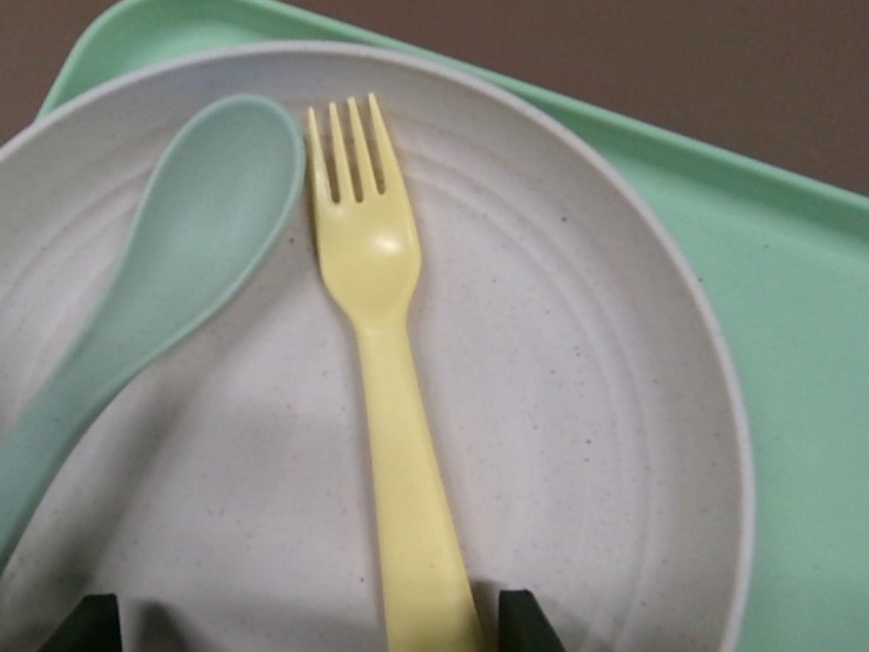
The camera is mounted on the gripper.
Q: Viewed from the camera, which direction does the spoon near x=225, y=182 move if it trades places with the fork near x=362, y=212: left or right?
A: right
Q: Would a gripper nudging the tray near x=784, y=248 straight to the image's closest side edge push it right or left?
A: right
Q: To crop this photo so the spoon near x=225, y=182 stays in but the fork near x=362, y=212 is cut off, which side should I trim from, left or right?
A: right
